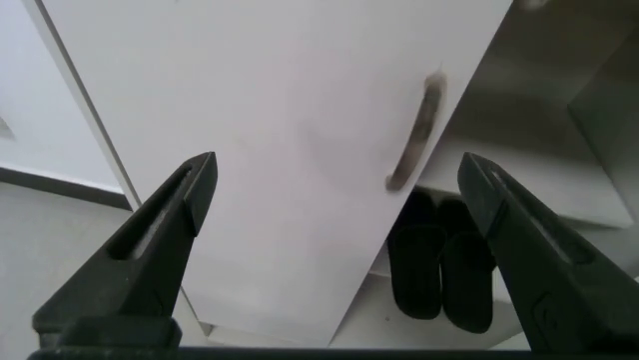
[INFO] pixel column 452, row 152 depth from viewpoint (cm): 36.5
